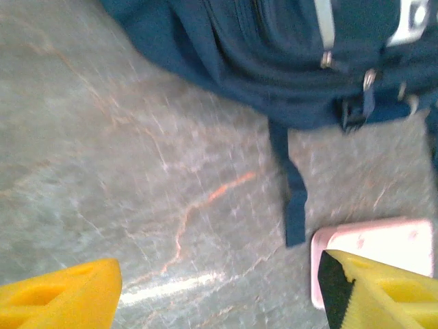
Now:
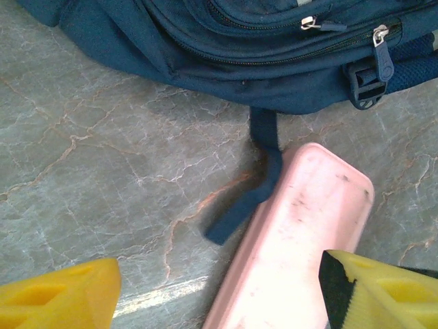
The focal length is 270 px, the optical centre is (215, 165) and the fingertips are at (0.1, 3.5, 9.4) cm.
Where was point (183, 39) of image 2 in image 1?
[234, 52]
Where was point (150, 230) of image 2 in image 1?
[168, 211]
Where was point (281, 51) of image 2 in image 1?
[302, 76]
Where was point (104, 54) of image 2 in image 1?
[156, 52]
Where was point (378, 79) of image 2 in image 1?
[362, 112]
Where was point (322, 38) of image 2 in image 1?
[331, 73]
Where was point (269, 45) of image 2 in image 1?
[294, 70]
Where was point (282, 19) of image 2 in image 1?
[309, 52]
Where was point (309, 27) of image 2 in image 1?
[325, 62]
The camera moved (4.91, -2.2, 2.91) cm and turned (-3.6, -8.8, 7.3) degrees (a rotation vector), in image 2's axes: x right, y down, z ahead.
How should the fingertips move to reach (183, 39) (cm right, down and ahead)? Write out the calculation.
In image 1: (234, 52)
Lens distortion: small
With the camera's turn undone = (234, 52) rotated by (3.6, 8.8, -7.3) degrees = (261, 25)
Disparity in x = 261 - 183 = 78 px
Pixels from centre = 261 - 215 = 46 px
Depth = (focal length * move right - pixels from centre * move ahead) / disparity = (270 * 4.91 - 46 * 2.91) / 78 = (1325.7 - 133.86) / 78 = 1191.84 / 78 = 15.3 cm
Right of the camera = (x - centre x) * depth / focal length = (183 - 215) * 15.3 / 270 = -1.8 cm
Down from the camera = (y - centre y) * depth / focal length = (39 - 165) * 15.3 / 270 = -7.1 cm
From the fingertips = (right, down, depth) - fingertips = (-1.8, -7.1, 15.3) - (0.1, 3.5, 9.4) = (-1.9, -10.6, 5.9) cm
Between the fingers? no
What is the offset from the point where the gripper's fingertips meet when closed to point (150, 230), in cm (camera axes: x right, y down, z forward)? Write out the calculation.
In image 1: (168, 211)
Lens distortion: small
With the camera's turn undone = (168, 211) rotated by (3.6, 8.8, -7.3) degrees = (215, 196)
Disparity in x = 215 - 150 = 65 px
Pixels from centre = 215 - 215 = 0 px
Depth = (focal length * move right - pixels from centre * move ahead) / disparity = (270 * 4.91 - 0 * 2.91) / 65 = (1325.7 - 0) / 65 = 1325.7 / 65 = 20.4 cm
Right of the camera = (x - centre x) * depth / focal length = (150 - 215) * 20.4 / 270 = -4.9 cm
Down from the camera = (y - centre y) * depth / focal length = (230 - 165) * 20.4 / 270 = 4.9 cm
From the fingertips = (right, down, depth) - fingertips = (-4.9, 4.9, 20.4) - (0.1, 3.5, 9.4) = (-5.0, 1.4, 11.0) cm
Between the fingers? no
